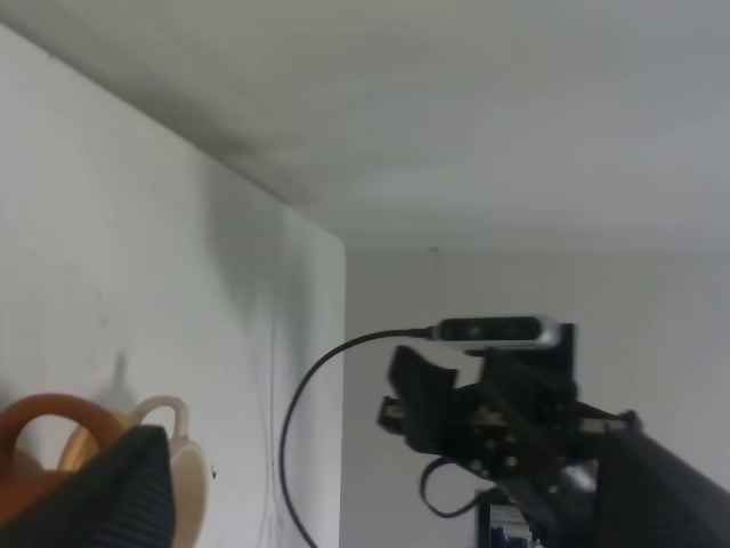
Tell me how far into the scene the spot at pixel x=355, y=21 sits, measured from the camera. 31.6 cm.
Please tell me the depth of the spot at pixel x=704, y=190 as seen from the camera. 60.8 cm.
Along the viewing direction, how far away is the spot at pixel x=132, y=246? 34.5 cm.
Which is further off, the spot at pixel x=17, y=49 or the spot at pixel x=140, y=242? The spot at pixel x=140, y=242.
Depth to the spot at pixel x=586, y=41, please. 33.4 cm.
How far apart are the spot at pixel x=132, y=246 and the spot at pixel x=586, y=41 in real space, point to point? 24.2 cm.
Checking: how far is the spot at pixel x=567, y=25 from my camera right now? 31.9 cm.
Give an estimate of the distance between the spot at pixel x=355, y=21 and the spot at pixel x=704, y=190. 41.9 cm.
